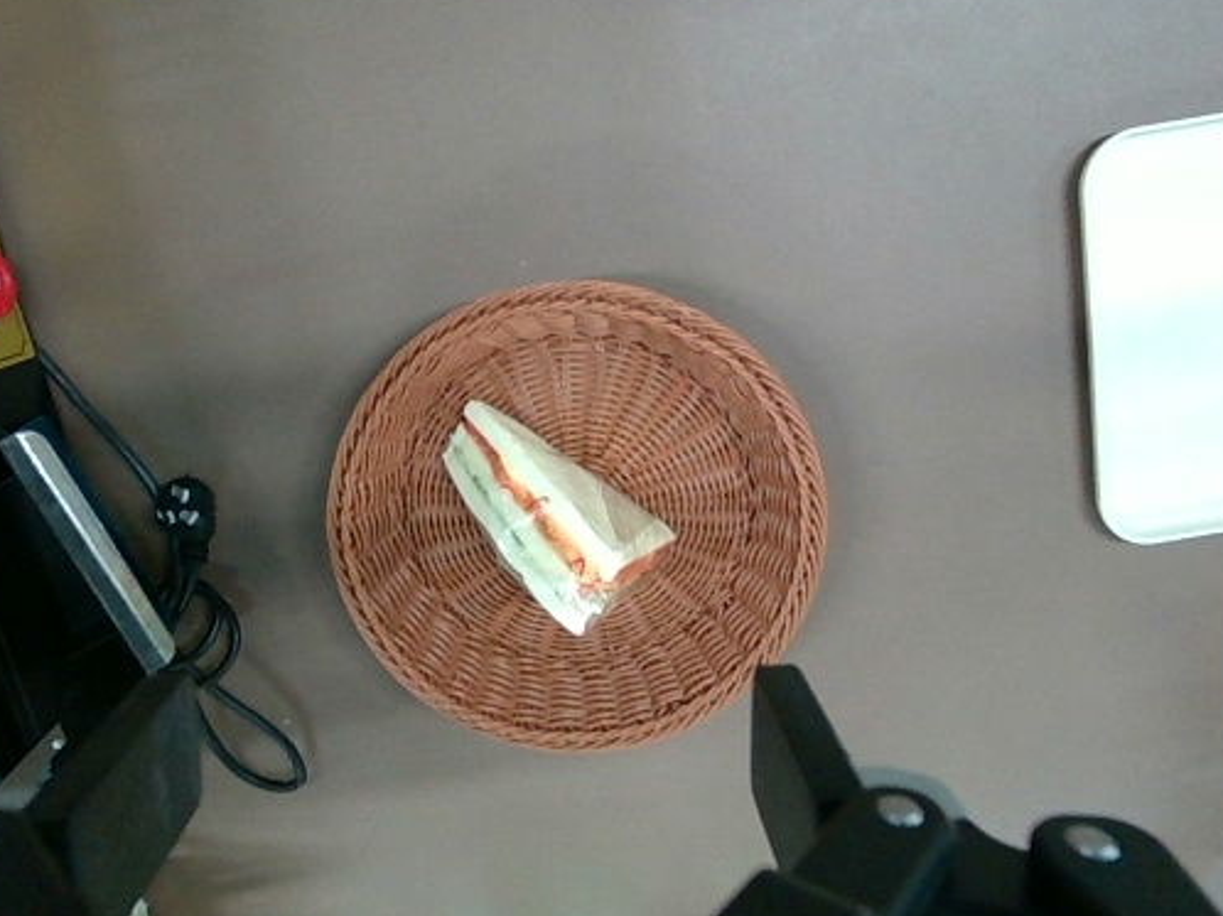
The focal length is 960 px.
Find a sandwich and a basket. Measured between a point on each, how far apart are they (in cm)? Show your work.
Sandwich: at (556, 514), depth ≈ 50.9 cm
Basket: at (737, 379), depth ≈ 54.3 cm
Gap across the image ≈ 12.5 cm
Depth gap = 54.3 − 50.9 = 3.4 cm
Total distance = √(gap across the image² + depth gap²) = √(12.5² + 3.4²) = 13.0 cm
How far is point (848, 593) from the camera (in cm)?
62.9
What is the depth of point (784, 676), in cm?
14.3
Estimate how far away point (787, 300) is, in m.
0.586
